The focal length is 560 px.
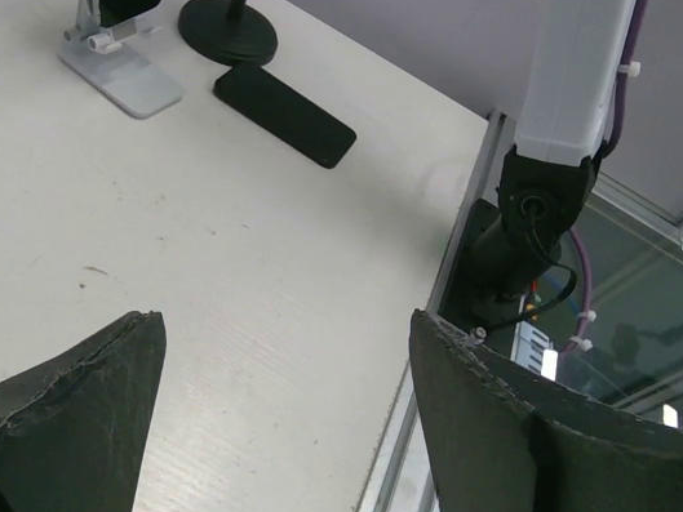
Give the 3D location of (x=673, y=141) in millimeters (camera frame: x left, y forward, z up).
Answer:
(-410, 731, 143)

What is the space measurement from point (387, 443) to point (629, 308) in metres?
0.588

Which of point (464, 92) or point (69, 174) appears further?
point (464, 92)

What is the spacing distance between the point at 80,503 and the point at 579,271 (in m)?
0.622

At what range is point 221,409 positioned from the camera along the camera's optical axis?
36.1 cm

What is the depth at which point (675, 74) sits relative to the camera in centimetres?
68.1

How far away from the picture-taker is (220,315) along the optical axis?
0.402m

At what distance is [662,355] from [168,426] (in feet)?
2.609

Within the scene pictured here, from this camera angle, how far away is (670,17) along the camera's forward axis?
64.6 cm

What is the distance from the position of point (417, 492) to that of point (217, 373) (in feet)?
0.525

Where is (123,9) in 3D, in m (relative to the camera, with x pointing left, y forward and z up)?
(0.184, 0.454, 0.208)

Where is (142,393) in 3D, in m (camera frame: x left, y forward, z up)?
(0.047, 0.127, -0.032)

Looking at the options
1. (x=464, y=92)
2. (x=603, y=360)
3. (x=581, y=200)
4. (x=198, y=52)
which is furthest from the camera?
(x=603, y=360)

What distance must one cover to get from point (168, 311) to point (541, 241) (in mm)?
297

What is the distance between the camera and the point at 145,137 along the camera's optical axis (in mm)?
474

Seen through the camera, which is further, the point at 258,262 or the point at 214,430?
the point at 258,262

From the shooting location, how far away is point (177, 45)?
567 millimetres

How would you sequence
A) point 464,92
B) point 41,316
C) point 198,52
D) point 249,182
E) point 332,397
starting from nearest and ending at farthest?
point 41,316 < point 332,397 < point 249,182 < point 198,52 < point 464,92

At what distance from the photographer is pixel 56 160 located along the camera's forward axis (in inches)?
16.54

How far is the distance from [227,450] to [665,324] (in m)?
0.725

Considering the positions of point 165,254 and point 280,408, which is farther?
point 165,254

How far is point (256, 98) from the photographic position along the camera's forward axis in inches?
21.91

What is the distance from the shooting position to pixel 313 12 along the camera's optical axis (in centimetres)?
76.1
